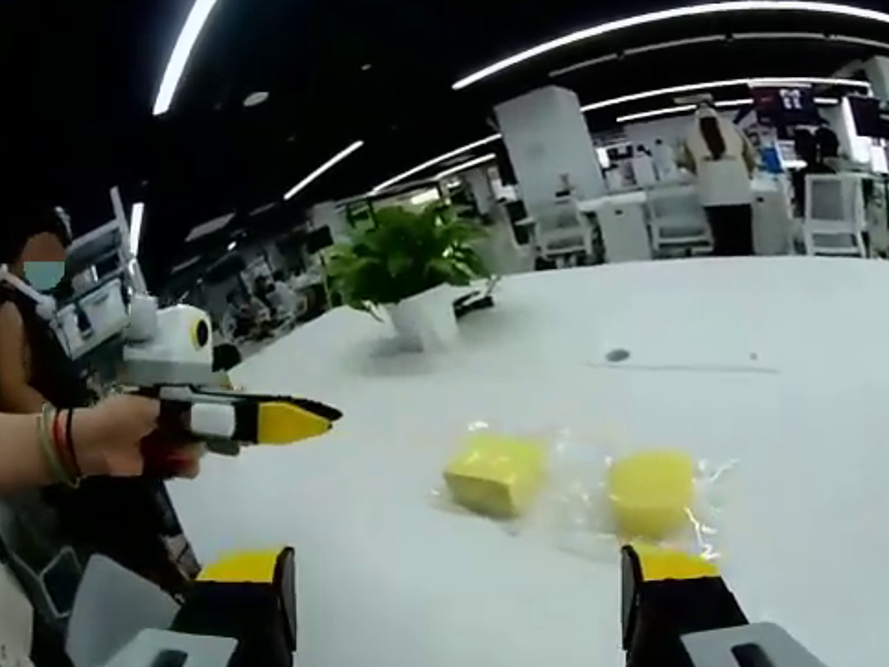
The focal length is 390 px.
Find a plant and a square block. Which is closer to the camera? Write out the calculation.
Plant: pixel (409, 258), depth ≈ 74.2 cm
Square block: pixel (496, 470), depth ≈ 36.3 cm
Comparison: 36.3 < 74.2
Closer to the camera: square block
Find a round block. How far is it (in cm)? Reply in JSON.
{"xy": [652, 492], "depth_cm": 27.1}
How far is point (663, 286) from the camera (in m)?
0.769
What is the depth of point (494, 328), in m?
0.853
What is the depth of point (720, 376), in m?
0.421
